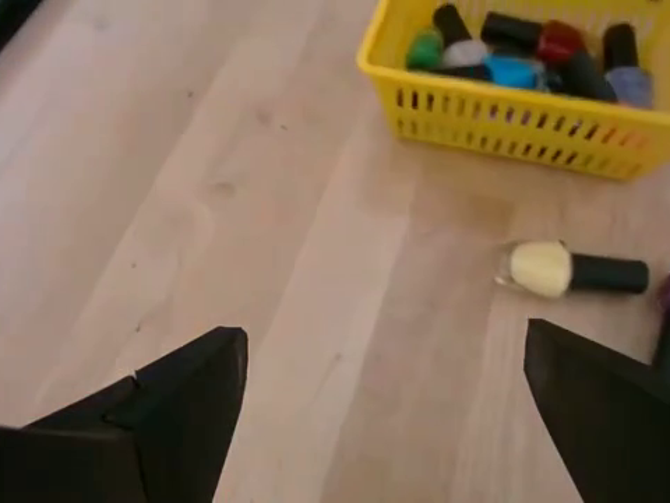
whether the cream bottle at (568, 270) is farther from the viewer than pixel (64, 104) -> no
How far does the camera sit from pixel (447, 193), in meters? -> 0.228 m
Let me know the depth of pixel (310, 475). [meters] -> 0.184 m
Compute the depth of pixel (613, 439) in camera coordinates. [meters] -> 0.074 m
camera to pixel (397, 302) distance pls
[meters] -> 0.209 m
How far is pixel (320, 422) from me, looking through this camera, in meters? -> 0.191 m
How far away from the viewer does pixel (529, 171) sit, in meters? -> 0.228 m
